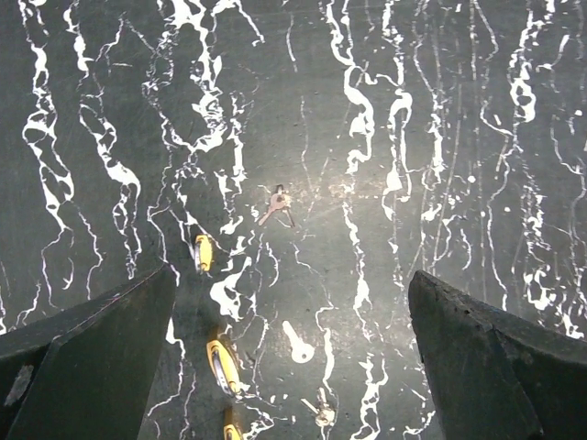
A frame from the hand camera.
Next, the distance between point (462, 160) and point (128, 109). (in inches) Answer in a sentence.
It's about 12.3 inches.

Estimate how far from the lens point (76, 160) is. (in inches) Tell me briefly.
13.3 inches from the camera.

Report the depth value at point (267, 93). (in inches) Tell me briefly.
Roughly 14.1 inches.

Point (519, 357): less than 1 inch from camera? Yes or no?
no

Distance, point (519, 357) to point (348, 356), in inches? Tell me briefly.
Estimated: 12.5 inches.

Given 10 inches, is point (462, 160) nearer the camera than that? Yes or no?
no

